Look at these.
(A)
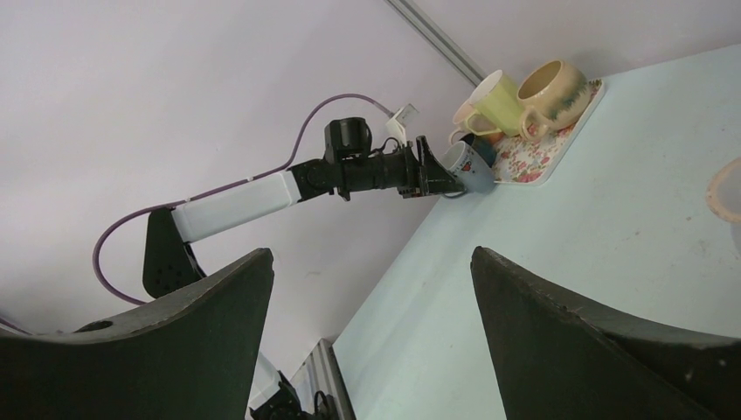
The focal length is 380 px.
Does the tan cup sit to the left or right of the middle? Right.
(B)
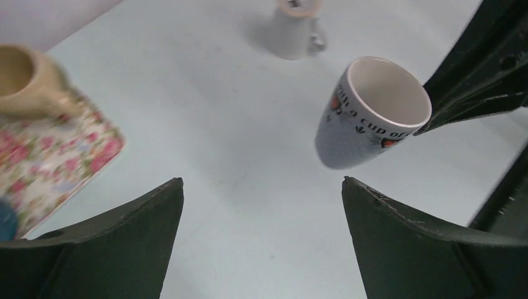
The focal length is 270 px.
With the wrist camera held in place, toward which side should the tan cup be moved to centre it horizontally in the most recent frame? Right.
